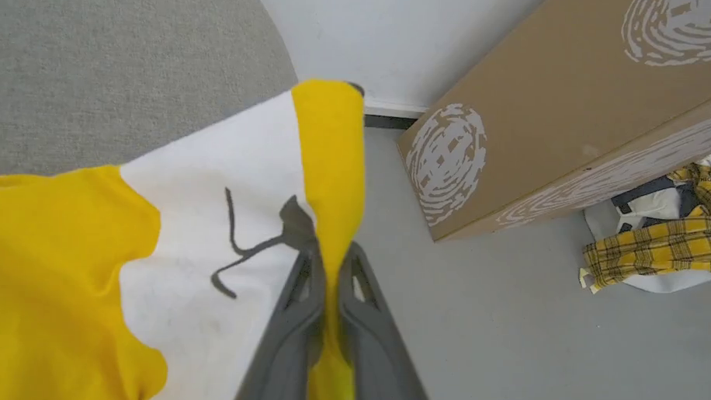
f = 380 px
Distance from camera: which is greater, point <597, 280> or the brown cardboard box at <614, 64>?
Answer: point <597, 280>
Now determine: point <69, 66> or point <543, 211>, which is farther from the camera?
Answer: point <543, 211>
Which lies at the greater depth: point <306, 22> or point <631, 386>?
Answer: point <631, 386>
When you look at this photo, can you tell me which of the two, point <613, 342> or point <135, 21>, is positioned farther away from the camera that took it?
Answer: point <613, 342>
